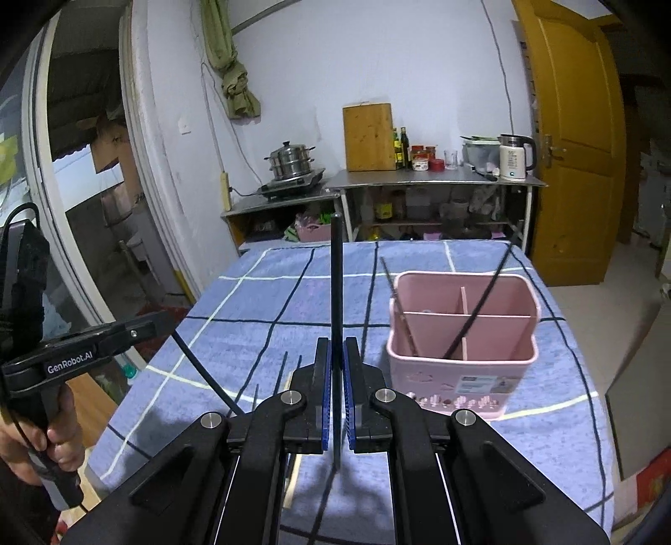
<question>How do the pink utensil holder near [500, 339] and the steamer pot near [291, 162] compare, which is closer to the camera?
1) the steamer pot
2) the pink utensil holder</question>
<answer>2)</answer>
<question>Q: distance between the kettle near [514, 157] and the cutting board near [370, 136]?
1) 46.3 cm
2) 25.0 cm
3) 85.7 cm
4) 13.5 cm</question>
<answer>3)</answer>
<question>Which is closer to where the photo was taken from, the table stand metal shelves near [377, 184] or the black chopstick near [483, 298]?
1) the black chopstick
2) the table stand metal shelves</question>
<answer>1)</answer>
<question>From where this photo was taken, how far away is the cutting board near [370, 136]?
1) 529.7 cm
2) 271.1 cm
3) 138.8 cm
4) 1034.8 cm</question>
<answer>3)</answer>
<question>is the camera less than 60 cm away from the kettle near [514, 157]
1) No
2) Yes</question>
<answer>1)</answer>
